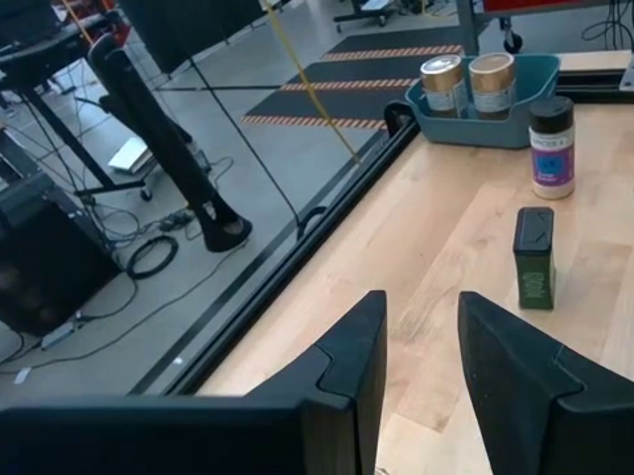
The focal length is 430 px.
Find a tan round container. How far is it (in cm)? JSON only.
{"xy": [493, 66], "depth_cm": 55.6}
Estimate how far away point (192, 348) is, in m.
1.660
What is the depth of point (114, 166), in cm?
281.2
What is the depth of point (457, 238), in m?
0.505
